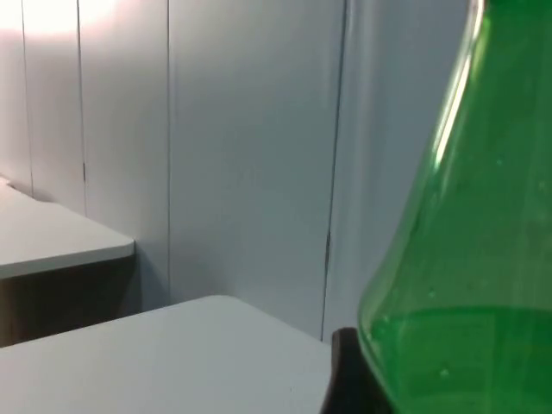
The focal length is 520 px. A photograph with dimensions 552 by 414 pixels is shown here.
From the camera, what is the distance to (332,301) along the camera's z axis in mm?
651

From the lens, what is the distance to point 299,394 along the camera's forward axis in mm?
555

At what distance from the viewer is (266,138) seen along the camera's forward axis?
2.313 ft

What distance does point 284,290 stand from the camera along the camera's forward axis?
2.359ft

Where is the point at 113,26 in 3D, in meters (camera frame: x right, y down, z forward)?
(-0.303, -0.367, 0.994)

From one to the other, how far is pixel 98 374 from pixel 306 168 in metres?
0.337

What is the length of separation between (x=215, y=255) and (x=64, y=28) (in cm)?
68.8

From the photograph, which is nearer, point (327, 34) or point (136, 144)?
point (327, 34)

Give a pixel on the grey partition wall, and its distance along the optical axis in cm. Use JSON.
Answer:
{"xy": [241, 155], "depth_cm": 75.0}

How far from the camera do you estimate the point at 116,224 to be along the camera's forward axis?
1.102 metres

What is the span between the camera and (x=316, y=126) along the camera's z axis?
63.4cm

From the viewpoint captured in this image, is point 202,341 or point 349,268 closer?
point 349,268

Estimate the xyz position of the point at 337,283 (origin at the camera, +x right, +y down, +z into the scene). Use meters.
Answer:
(0.076, 0.075, 0.639)

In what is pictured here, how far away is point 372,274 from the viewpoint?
23.54 inches

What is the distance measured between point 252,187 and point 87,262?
16.54 inches

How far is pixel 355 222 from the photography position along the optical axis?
23.82 inches

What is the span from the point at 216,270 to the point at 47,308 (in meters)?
0.442

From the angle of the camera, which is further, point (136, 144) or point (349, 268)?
point (136, 144)
